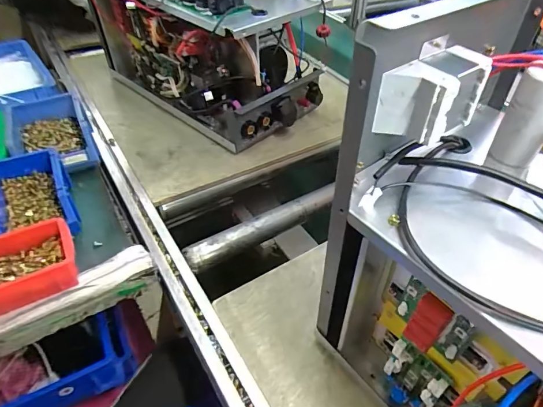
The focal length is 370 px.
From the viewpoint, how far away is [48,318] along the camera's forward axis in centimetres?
52.1

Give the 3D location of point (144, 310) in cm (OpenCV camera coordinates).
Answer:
(-18.9, 16.3, 60.3)

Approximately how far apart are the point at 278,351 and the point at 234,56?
608 millimetres

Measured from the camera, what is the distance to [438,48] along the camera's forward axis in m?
0.291

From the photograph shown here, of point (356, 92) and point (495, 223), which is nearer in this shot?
point (356, 92)

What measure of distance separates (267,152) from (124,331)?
0.474 metres

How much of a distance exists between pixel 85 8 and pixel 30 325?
1.032 m

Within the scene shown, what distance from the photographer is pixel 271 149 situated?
2.652ft

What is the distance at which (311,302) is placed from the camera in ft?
1.791

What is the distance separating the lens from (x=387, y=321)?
16.63 inches

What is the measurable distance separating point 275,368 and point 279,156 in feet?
1.460

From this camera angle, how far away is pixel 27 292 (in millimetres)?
515

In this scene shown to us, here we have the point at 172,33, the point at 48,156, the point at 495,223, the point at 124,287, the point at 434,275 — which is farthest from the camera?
the point at 172,33

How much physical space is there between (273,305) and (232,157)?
1.195 feet

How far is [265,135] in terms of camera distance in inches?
33.09

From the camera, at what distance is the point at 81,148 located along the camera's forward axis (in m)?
0.719

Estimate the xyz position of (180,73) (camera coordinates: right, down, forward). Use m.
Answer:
(-0.197, -0.291, 0.858)

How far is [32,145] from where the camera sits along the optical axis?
72.6cm

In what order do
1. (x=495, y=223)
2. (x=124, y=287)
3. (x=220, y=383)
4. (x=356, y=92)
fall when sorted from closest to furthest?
(x=356, y=92)
(x=495, y=223)
(x=220, y=383)
(x=124, y=287)

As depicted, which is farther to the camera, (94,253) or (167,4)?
(167,4)

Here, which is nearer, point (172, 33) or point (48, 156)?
point (48, 156)

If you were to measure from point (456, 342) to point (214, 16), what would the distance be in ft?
1.972

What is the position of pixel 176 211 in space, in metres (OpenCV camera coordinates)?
(-0.181, 0.014, 0.758)
